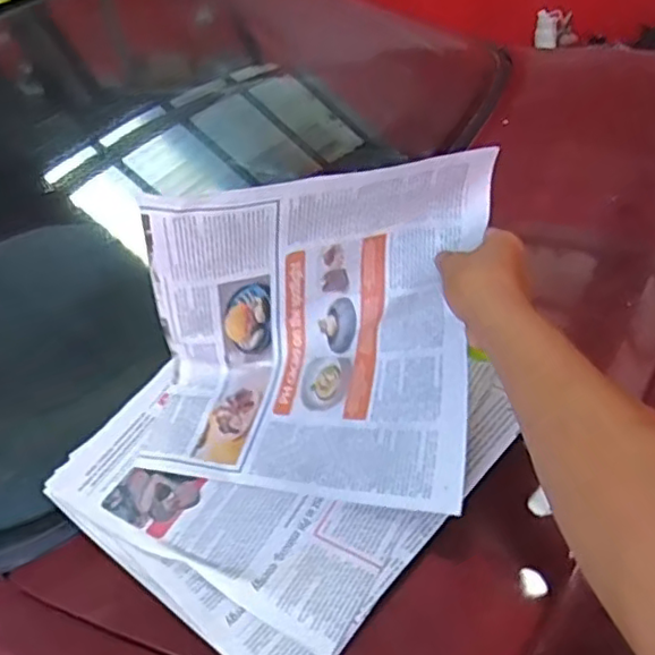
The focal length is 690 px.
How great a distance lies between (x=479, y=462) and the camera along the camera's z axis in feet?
1.80

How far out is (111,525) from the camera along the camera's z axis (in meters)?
0.57

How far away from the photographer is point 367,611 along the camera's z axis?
0.48 metres

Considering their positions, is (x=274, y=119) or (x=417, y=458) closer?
(x=417, y=458)

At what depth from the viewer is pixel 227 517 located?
54.8 centimetres

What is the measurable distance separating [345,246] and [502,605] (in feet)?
0.99

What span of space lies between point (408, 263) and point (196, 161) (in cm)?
166.3

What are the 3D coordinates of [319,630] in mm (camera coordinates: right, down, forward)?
(-6, 209, 476)

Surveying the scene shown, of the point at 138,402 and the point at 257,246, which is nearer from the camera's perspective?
the point at 257,246

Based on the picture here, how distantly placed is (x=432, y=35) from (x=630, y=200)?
22.43 inches

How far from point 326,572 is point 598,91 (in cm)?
94.4

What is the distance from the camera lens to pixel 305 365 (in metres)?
0.63

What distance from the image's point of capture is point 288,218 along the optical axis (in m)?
0.53

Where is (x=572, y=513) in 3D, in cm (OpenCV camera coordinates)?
(13.1, 9.9, 36.7)

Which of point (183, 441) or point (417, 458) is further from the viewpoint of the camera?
point (183, 441)

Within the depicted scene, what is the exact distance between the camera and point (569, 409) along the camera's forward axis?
0.39m

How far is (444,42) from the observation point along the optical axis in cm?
119.1

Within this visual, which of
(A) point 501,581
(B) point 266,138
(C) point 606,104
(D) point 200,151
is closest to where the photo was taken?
(A) point 501,581

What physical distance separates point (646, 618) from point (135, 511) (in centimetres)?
40.3

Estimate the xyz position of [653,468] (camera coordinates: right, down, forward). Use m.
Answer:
(0.159, 0.069, 0.336)

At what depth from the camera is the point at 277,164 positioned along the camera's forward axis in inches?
93.21

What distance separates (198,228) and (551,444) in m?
0.29

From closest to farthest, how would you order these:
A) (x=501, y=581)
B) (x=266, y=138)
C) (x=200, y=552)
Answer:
(x=501, y=581) → (x=200, y=552) → (x=266, y=138)
